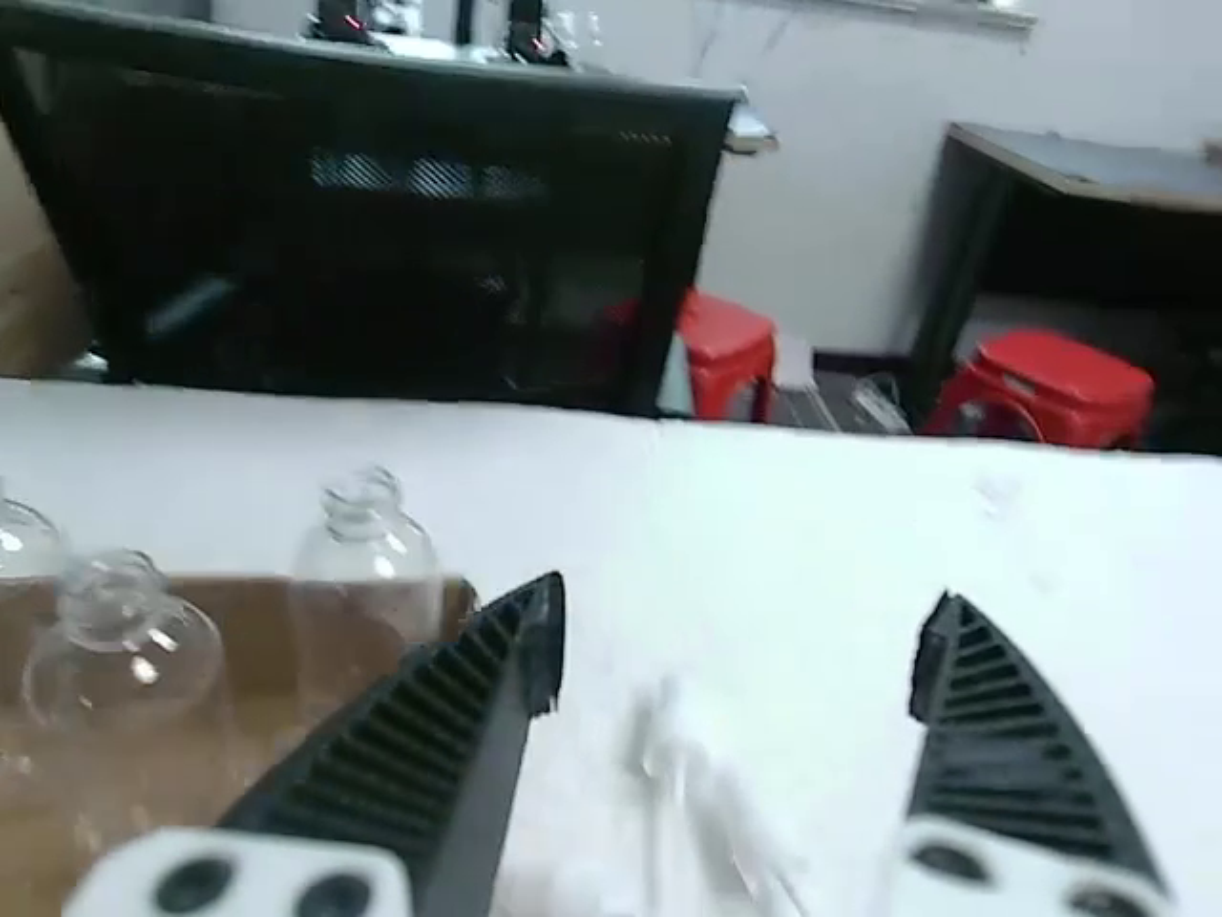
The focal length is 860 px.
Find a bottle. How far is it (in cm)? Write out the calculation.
Position in the image: (367, 574)
Endpoints: (291, 601), (442, 588)
Apparent size = sqrt((442 - 291)^2 + (601 - 588)^2) = 152 px
Actual size ≈ 4.3 cm
Depth = focal length * actual size / apparent size = 860 * 4.3 / 152 = 24.3 cm
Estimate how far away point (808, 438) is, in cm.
51.8
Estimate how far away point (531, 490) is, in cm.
44.0
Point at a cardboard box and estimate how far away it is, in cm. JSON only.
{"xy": [41, 860], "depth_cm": 24.8}
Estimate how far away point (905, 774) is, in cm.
31.7
